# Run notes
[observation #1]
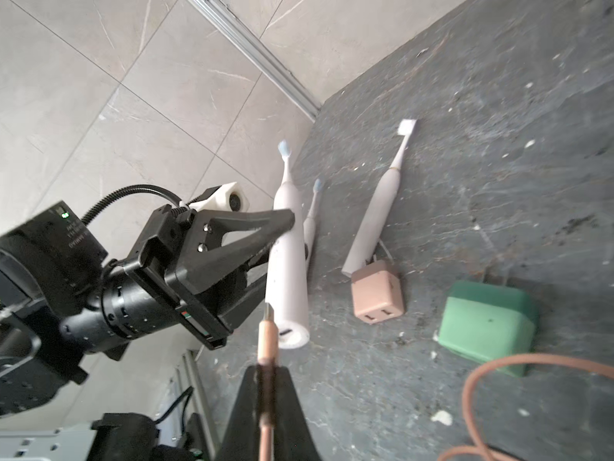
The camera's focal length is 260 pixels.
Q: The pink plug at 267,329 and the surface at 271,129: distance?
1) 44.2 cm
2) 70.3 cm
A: 2) 70.3 cm
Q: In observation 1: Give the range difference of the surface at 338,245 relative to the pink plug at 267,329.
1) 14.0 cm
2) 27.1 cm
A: 2) 27.1 cm
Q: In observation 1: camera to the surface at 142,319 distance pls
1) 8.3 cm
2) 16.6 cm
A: 2) 16.6 cm
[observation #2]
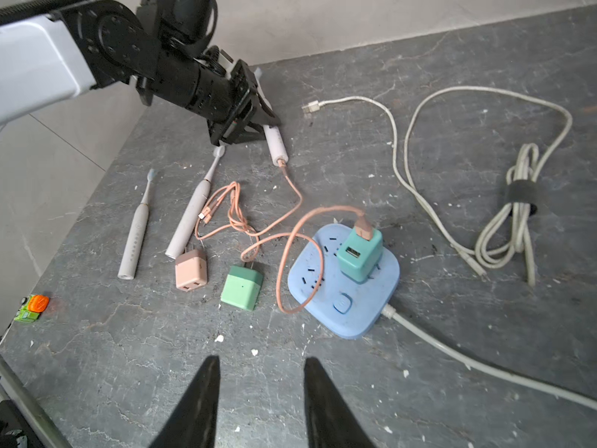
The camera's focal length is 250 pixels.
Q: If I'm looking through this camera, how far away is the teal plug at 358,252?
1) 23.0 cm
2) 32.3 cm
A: 1) 23.0 cm
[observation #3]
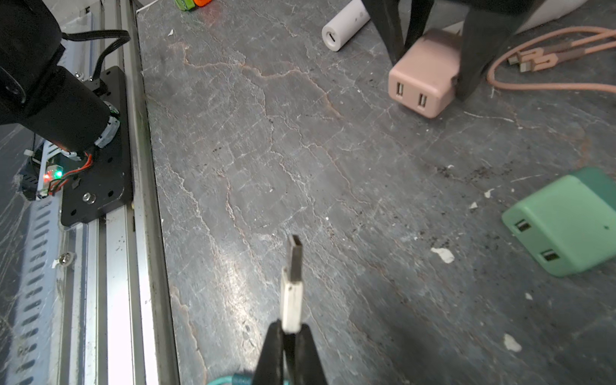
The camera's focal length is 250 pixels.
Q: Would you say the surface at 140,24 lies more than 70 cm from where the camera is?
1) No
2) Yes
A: 1) No
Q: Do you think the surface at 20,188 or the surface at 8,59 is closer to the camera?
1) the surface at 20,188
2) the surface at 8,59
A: 2) the surface at 8,59
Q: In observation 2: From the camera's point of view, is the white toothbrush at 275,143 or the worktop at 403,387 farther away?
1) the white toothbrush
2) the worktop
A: 1) the white toothbrush
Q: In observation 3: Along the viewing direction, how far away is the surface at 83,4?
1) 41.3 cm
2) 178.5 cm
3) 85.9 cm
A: 1) 41.3 cm
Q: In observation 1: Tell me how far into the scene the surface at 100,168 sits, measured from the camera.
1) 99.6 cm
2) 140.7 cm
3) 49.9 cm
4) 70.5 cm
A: 3) 49.9 cm
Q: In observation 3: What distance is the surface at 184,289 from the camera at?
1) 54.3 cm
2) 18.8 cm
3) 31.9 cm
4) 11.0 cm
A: 2) 18.8 cm
